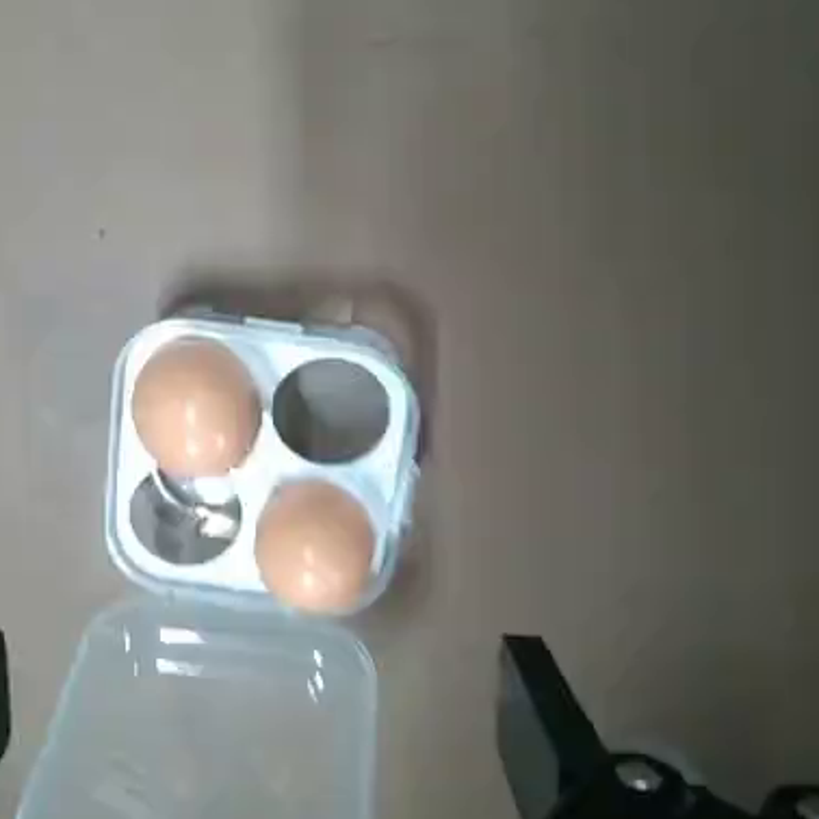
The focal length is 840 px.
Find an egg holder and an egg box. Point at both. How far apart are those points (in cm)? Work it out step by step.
Egg holder: pixel (378, 477), depth: about 29.6 cm
Egg box: pixel (339, 406), depth: about 30.7 cm
Offset in the image plane: about 2.8 cm
Depth offset = 30.7 - 29.6 = 1.1 cm
Straight-line distance = sqrt(offset in the image plane^2 + depth offset^2) = sqrt(2.8^2 + 1.1^2) = 3.0 cm
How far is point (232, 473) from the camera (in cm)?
30.4
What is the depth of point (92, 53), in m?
0.288
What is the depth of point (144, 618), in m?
0.325
